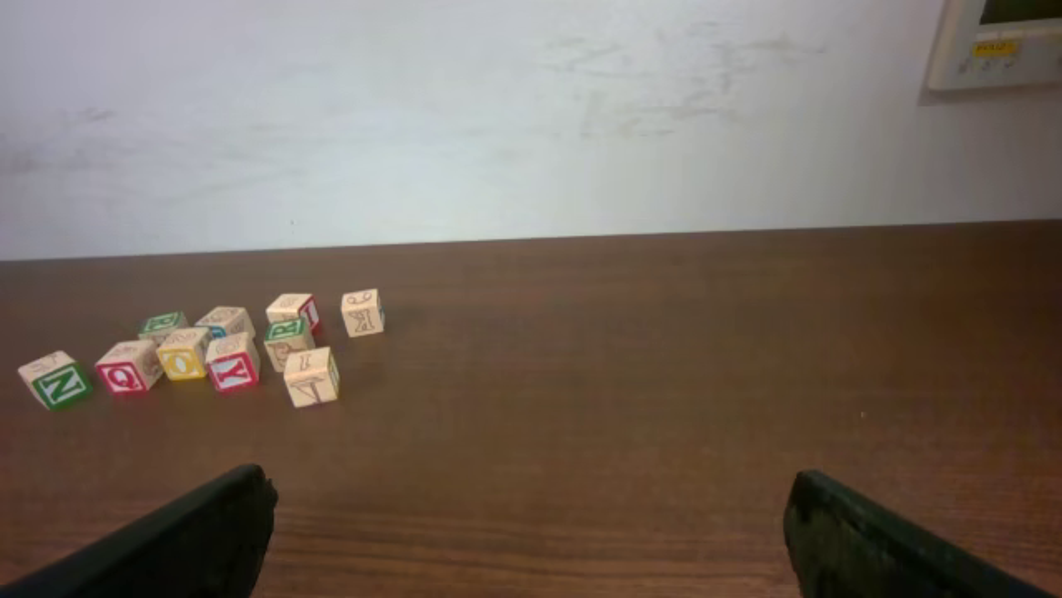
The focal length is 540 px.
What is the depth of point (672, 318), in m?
0.462
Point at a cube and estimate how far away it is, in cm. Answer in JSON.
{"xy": [126, 367], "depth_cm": 41.3}
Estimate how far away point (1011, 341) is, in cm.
39.8
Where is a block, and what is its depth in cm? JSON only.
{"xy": [53, 374], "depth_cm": 40.7}
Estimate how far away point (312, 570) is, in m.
0.276
